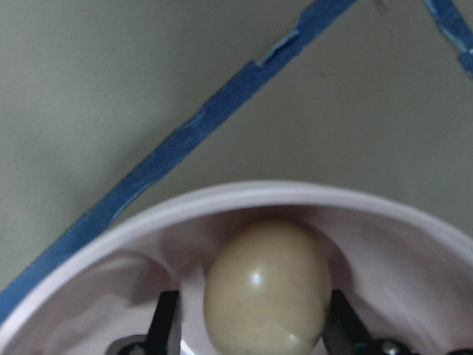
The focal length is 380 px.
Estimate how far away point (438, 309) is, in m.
0.153
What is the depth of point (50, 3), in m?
0.131
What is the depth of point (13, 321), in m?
0.157
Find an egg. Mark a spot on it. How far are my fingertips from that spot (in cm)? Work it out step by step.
Where the fingertips would meet: at (249, 312), depth ≈ 16.0 cm
Egg: at (266, 299), depth ≈ 12.1 cm
Ahead = object depth − fingertip depth = 12.1 − 16.0 = -3.9 cm
Right of the fingertips ≈ 0.2 cm
Down from the fingertips ≈ -1.8 cm
Total distance = √(ahead² + right² + down²) = √((-3.9)² + 0.2² + (-1.8)²) = 4.3 cm
